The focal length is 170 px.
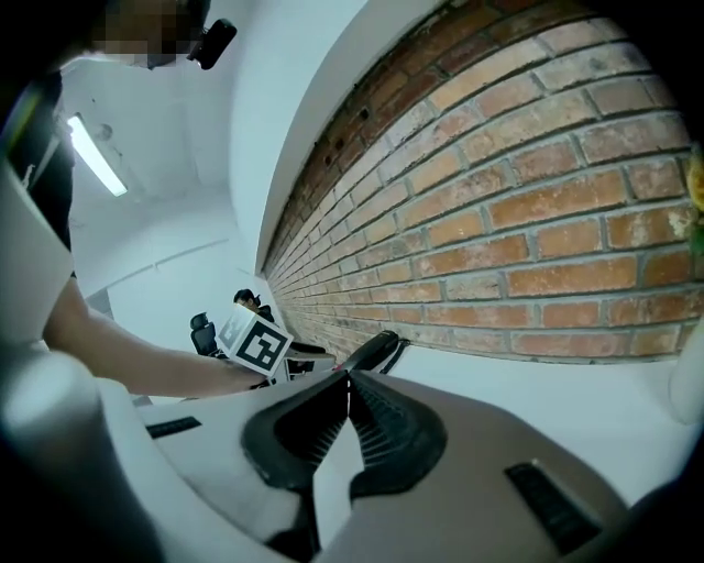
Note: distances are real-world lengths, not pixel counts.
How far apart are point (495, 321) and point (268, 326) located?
0.383 metres

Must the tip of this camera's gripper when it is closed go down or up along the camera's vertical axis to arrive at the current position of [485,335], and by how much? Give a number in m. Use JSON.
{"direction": "down", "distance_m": 0.053}

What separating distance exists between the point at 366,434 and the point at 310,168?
0.725 m

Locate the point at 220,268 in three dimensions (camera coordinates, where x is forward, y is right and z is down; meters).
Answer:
(2.035, -1.915, -0.211)

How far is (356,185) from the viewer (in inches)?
16.43

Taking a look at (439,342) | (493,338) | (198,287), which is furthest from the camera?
(198,287)

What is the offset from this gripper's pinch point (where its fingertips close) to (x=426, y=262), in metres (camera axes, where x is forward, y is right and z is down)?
(0.236, 0.166, -0.099)

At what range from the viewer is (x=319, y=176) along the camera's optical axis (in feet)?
1.726

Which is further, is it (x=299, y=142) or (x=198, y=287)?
(x=198, y=287)

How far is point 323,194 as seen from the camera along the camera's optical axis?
544 mm

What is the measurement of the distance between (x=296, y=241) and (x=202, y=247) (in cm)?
215.7

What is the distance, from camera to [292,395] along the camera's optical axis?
0.072m

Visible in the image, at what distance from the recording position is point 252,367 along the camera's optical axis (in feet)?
0.573

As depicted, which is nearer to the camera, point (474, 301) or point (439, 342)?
point (474, 301)

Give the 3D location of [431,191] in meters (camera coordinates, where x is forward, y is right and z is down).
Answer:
(0.279, 0.152, -0.176)

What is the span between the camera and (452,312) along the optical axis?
1.069 feet

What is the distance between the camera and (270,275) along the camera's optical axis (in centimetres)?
191.1

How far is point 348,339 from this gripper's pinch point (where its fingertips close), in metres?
0.700

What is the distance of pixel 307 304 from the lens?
3.570ft

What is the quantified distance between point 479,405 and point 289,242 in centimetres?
106.0

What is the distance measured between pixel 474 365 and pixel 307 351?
346 mm

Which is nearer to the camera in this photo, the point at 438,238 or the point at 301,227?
the point at 438,238

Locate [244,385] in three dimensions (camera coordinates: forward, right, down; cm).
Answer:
(18.8, -15.2, 14.4)

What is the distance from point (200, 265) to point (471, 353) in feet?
9.623

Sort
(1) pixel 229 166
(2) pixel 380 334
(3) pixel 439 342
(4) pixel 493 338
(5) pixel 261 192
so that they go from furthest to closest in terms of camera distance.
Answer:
1. (1) pixel 229 166
2. (5) pixel 261 192
3. (2) pixel 380 334
4. (3) pixel 439 342
5. (4) pixel 493 338

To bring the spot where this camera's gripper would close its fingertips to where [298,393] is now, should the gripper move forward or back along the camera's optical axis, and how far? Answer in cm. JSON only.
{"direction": "back", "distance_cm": 3.2}

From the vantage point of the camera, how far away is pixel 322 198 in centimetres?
55.7
